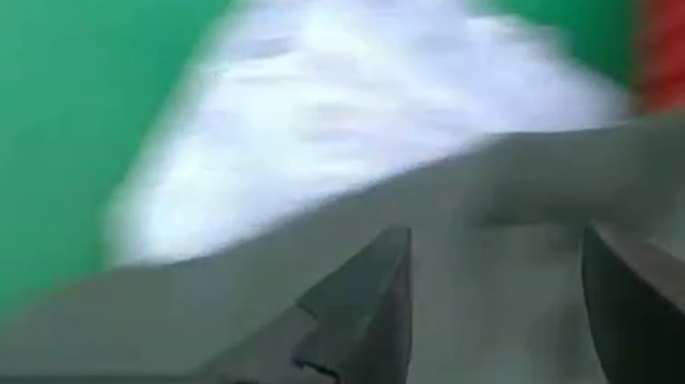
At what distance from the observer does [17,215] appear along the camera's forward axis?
0.317 metres

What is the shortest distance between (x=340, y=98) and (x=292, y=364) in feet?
0.750

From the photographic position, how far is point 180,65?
34.4 centimetres

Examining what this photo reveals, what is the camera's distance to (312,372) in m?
0.060

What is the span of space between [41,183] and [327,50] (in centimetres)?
15.7

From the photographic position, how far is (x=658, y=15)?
42.2cm

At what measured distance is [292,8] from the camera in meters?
0.295

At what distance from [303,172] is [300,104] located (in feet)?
0.106

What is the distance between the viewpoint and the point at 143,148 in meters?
0.334

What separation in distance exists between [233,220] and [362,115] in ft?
0.246

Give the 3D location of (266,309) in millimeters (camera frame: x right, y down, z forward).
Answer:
(-29, 46, 247)

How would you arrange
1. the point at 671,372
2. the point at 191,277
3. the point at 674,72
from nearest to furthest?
the point at 671,372, the point at 191,277, the point at 674,72

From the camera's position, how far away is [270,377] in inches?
2.34

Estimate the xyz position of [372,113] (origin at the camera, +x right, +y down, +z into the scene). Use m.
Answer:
(0.015, -0.037, 0.283)

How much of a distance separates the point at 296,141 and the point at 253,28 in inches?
2.62

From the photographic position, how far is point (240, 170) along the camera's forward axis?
26.8 centimetres

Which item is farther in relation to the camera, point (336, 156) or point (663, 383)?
point (336, 156)

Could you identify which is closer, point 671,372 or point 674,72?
point 671,372

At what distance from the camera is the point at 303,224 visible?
26.5cm

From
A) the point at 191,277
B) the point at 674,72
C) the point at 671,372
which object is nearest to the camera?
the point at 671,372

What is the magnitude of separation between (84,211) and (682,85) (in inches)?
14.89

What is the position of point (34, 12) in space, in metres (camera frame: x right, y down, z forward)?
(-0.158, -0.094, 0.331)

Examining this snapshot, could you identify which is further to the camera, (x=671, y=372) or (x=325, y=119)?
(x=325, y=119)
